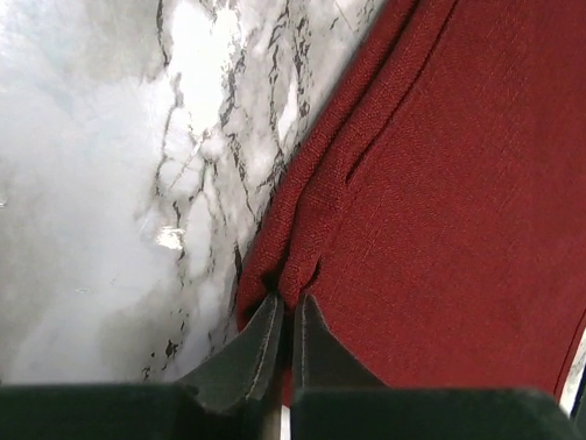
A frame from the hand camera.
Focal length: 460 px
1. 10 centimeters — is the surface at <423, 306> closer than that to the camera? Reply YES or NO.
NO
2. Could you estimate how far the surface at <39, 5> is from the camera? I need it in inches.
roughly 4.3 inches
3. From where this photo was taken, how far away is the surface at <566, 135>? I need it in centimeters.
roughly 23.9 centimeters
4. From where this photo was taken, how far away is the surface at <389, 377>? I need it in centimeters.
roughly 19.0 centimeters
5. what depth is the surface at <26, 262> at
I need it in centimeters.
roughly 11.3 centimeters
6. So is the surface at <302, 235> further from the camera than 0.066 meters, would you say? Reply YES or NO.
YES
